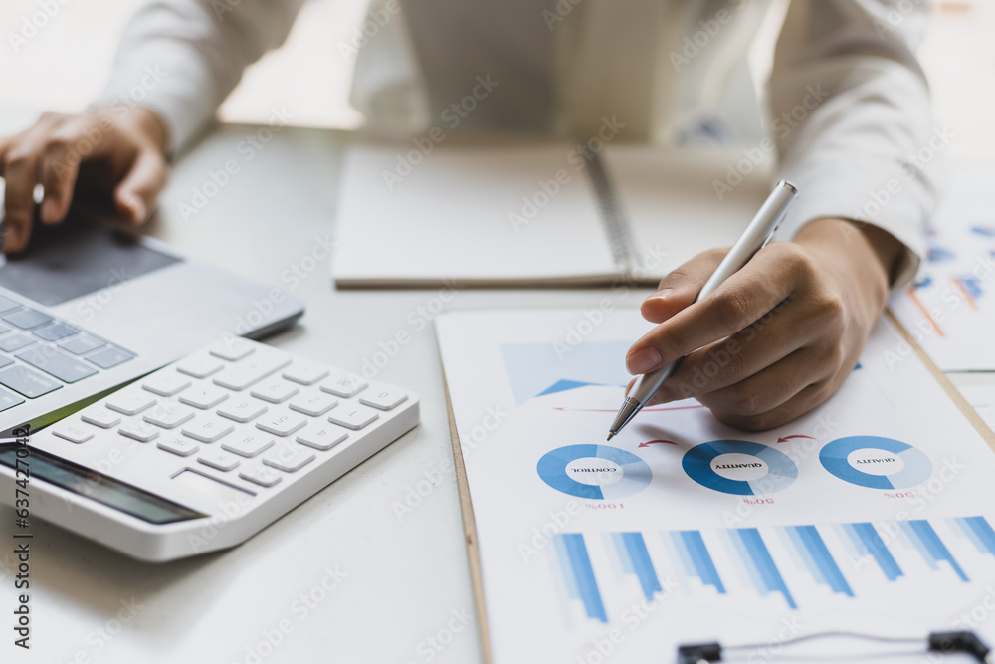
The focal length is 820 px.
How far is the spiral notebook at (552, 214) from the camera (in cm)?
74.2
